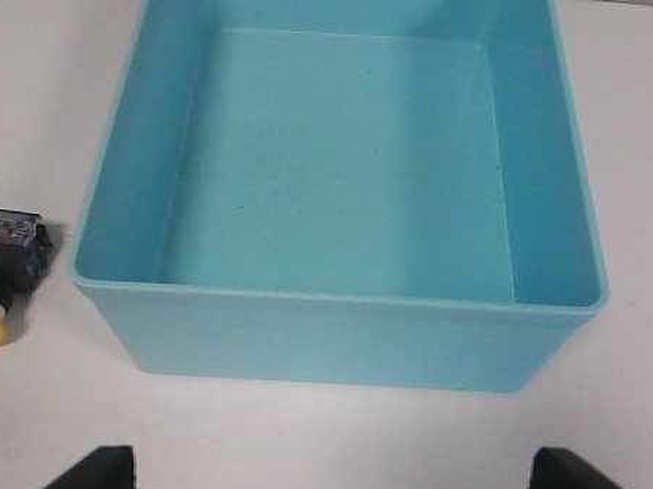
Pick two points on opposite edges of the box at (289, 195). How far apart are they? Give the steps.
True size ≈ 23.9 cm
Edges: (91, 195), (587, 195)
Apparent size = 587 − 91 = 496 px
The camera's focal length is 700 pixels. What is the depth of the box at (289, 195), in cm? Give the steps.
Depth = focal length × true size ÷ apparent size = 700 × 23.9 ÷ 496 = 33.7 cm
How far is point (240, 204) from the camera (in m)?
0.460
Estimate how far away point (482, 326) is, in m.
0.328
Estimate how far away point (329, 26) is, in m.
0.540
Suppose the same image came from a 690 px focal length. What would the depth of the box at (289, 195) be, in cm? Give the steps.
Depth = focal length × true size ÷ apparent size = 690 × 23.9 ÷ 496 = 33.2 cm
